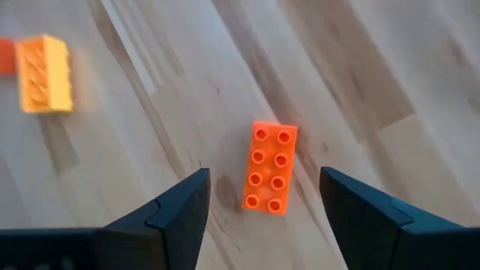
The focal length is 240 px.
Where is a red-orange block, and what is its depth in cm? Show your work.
Pixel: (270, 169)
Opposite edges: (264, 211), (276, 124)
Span in pixels = √((276 − 264)² + (211 − 124)²) = 88 px
True span ≈ 6.3 cm
Distance = focal length × true span / span in pixels = 240 × 6.3 / 88 = 17.2 cm
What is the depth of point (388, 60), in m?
0.18
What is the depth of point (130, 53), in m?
0.22
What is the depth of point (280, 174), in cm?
17.1
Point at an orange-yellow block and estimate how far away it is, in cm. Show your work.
Pixel: (45, 74)
Opposite edges: (40, 36), (47, 112)
Span in pixels = √((47 − 40)² + (112 − 36)²) = 76 px
True span ≈ 6.6 cm
Distance = focal length × true span / span in pixels = 240 × 6.6 / 76 = 20.8 cm
